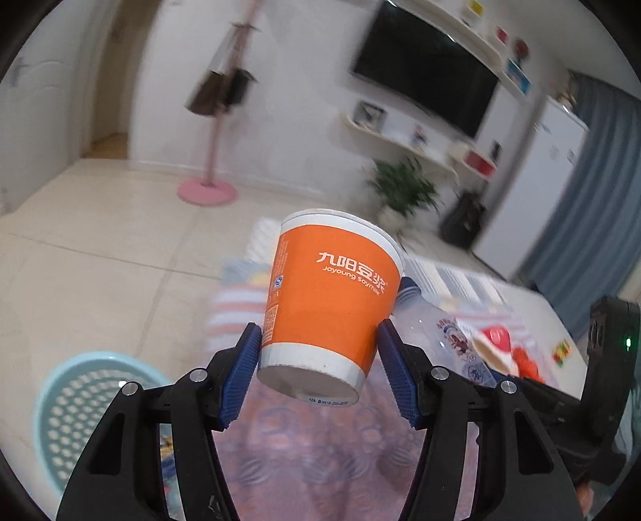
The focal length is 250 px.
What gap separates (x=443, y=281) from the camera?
1.800 feet

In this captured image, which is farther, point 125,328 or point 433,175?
point 433,175

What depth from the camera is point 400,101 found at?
4.362ft

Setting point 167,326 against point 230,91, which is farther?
point 230,91

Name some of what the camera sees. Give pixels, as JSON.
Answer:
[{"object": "light blue perforated basket", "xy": [84, 405]}]

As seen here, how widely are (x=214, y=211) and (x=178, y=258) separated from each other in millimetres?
431

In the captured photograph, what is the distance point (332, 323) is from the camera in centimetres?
10.2

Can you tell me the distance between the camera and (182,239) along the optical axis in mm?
947

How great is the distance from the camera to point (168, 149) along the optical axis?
1.30m

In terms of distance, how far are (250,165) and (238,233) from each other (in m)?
0.64

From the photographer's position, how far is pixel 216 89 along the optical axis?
90.6 cm

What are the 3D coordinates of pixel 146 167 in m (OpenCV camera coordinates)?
(-1.228, -0.683, 1.321)

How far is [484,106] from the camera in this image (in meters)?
1.27

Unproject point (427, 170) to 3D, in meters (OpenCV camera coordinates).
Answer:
(0.816, -0.723, 1.676)

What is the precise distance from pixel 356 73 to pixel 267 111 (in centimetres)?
59.0

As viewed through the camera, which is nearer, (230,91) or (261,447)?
(261,447)

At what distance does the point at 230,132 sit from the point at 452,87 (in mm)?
1537

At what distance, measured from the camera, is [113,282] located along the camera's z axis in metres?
0.64
